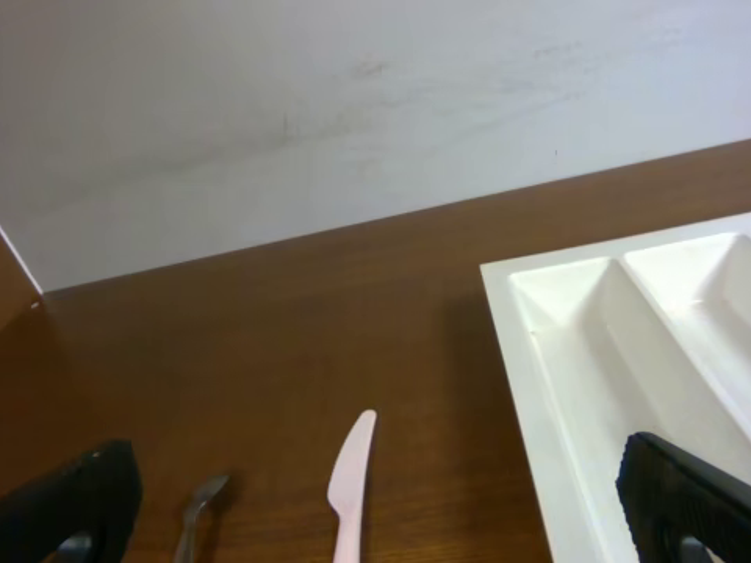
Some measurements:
If this photo were flipped left to right, would the thin metal utensil at x=205, y=491 appear to the right or left of the pale plastic knife at x=344, y=494? right
Were the thin metal utensil at x=205, y=491 exchanged with an item placed at the very middle of the picture, in which direction, left or right, would the thin metal utensil at x=205, y=491 be carried? right
